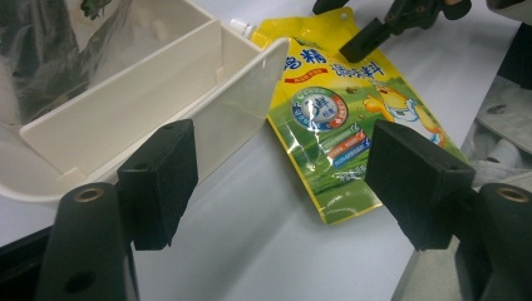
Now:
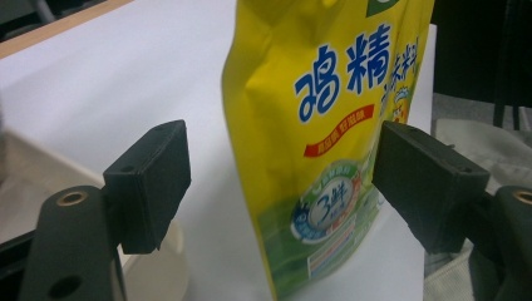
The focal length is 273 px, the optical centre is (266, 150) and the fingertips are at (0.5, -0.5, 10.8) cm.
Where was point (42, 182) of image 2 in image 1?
[152, 24]
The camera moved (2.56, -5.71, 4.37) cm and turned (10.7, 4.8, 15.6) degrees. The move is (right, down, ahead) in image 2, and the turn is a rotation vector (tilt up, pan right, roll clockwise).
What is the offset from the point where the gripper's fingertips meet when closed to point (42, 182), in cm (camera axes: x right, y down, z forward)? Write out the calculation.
In image 1: (152, 24)
Lens distortion: small
With the camera's turn undone = (152, 24) rotated by (-10.7, -4.8, -15.6) degrees = (109, 114)
Parallax in y = 114 - 182 = -68 px
Pixels from centre = 114 - 150 = -36 px
Depth = (focal length × move down - pixels from centre × move ahead) / parallax = (273 × (-5.71) - (-36) × 4.37) / (-68) = (-1558.83 - (-157.32)) / (-68) = -1401.51 / (-68) = 20.6 cm
Right of the camera ≈ -17.1 cm
Down from the camera ≈ 2.4 cm
From the fingertips = (right, down, depth) - fingertips = (-17.1, 2.4, 20.6) - (0.5, -0.5, 10.8) = (-17.6, 2.9, 9.8) cm
Would the fingertips close on that exact spot? no
